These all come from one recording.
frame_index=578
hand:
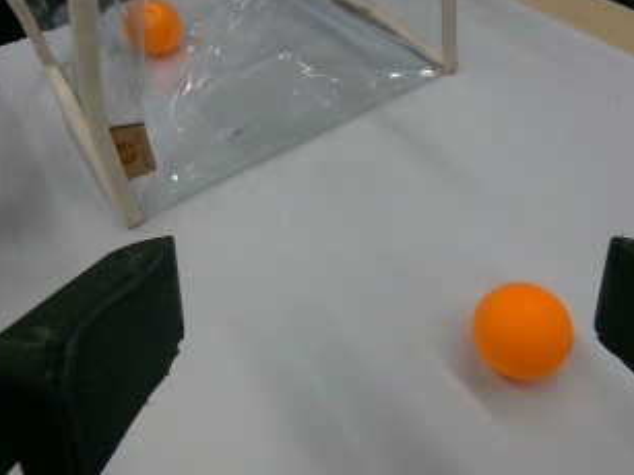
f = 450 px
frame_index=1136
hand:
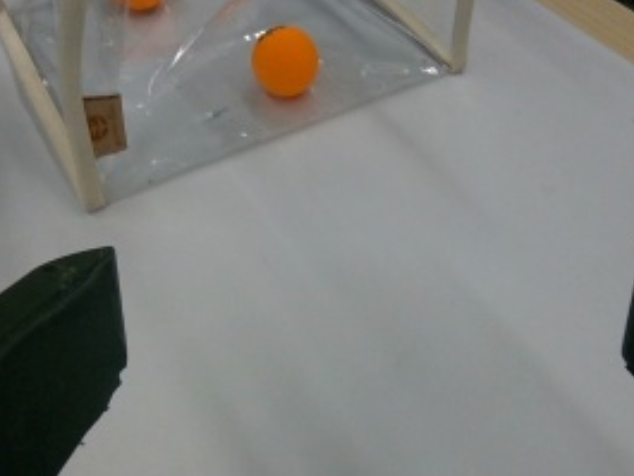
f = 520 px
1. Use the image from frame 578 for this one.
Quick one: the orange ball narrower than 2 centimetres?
No
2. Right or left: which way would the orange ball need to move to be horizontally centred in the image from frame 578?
Left
